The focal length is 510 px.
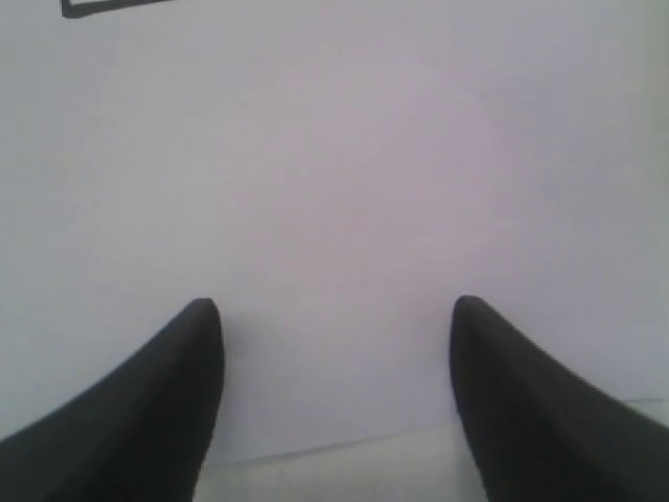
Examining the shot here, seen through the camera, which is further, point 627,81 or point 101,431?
point 627,81

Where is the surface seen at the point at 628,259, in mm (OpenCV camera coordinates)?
(83, 9, 145)

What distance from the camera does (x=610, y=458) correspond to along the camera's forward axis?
62mm

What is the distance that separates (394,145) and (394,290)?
0.042 m

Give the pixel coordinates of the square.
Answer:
[106,5]

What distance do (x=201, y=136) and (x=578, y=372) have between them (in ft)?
0.406

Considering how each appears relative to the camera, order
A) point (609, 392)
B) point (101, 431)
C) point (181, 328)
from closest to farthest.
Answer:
1. point (101, 431)
2. point (181, 328)
3. point (609, 392)

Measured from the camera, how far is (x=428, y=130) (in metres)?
0.152

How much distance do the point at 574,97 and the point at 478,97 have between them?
0.028 metres

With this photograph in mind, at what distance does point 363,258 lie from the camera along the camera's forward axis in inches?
5.79

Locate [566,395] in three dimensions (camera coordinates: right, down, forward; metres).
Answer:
(0.035, 0.025, 0.078)

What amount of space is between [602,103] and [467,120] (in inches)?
1.56

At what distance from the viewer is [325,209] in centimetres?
14.9

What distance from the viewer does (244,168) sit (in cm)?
14.9

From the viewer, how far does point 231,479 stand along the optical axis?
137mm

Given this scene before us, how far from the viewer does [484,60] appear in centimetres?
15.3

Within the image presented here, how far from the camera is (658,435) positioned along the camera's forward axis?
0.068m

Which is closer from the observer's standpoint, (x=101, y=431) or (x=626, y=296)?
(x=101, y=431)
